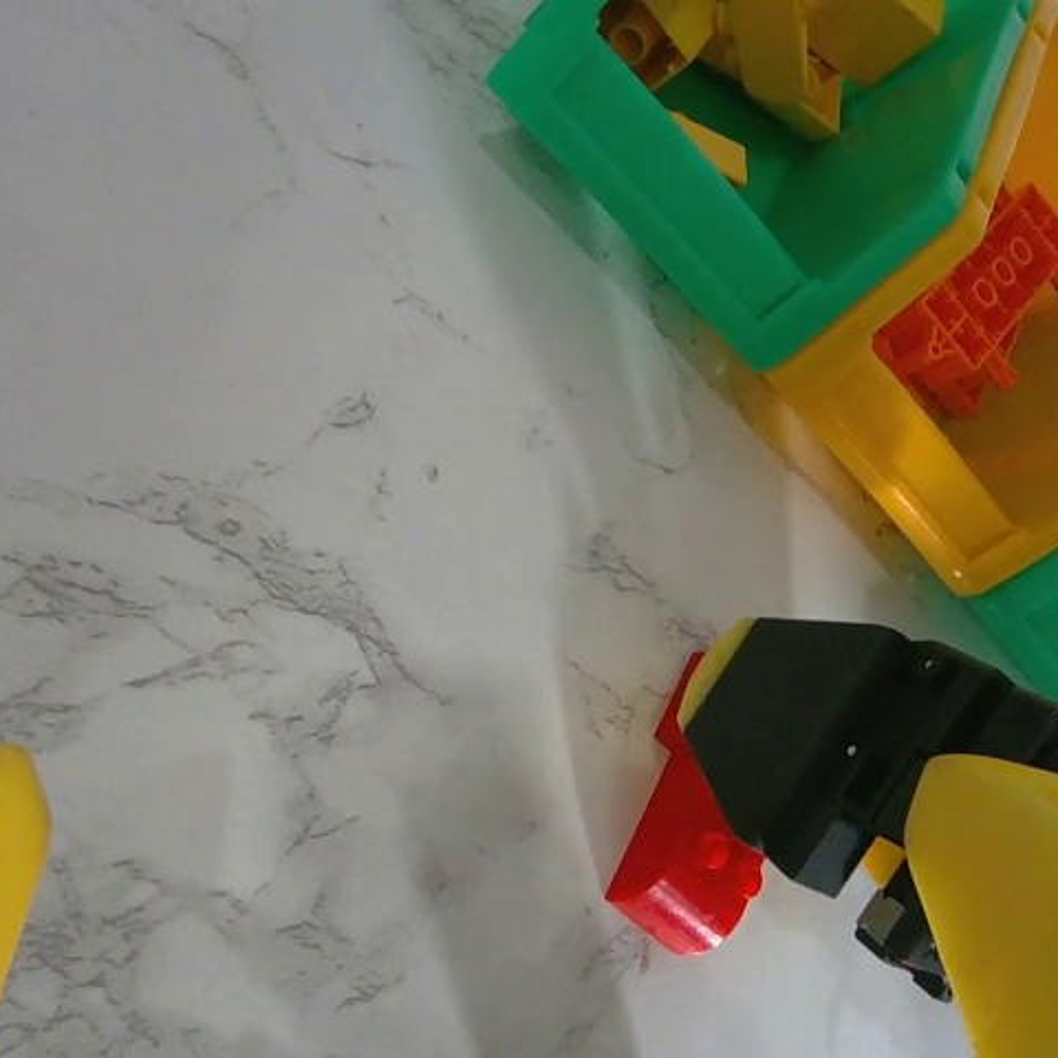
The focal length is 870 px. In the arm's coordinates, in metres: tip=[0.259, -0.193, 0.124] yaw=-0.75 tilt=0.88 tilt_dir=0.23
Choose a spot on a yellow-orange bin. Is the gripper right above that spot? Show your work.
Yellow-orange bin: at (981, 490)
Going straight down, the gripper lands at: (190, 736)
Offset right in the image ≈ 0.242 m
Offset up in the image ≈ 0.076 m
Image right, in the arm's axes = (cos(yaw), sin(yaw)) = (cos(-0.75), sin(-0.75)) = (0.732, -0.682)
Image up, in the arm's axes = (-sin(yaw), cos(yaw)) = (0.682, 0.732)
Move = offset right × image right + offset up × image up = 0.242 × (0.732, -0.682) + 0.076 × (0.682, 0.732) = (0.229, -0.109) m
New position = tip + move = (0.259, -0.193) + (0.229, -0.109) = (0.488, -0.302) m
Length of the move = √(0.229² + (-0.109)²) = 0.254 m
Lined up (within 0.02 m)? 0.254 ≥ 0.02, so no
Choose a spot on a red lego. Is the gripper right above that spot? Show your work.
Red lego: at (946, 347)
Going straight down, the gripper lands at: (190, 736)
Offset right in the image ≈ 0.236 m
Offset up in the image ≈ 0.127 m
Image right, in the arm's axes = (cos(yaw), sin(yaw)) = (cos(-0.75), sin(-0.75)) = (0.732, -0.682)
Image up, in the arm's axes = (-sin(yaw), cos(yaw)) = (0.682, 0.732)
Move = offset right × image right + offset up × image up = 0.236 × (0.732, -0.682) + 0.127 × (0.682, 0.732) = (0.259, -0.068) m
New position = tip + move = (0.259, -0.193) + (0.259, -0.068) = (0.518, -0.261) m
Length of the move = √(0.259² + (-0.068)²) = 0.268 m
Lined up (within 0.02 m)? 0.268 ≥ 0.02, so no
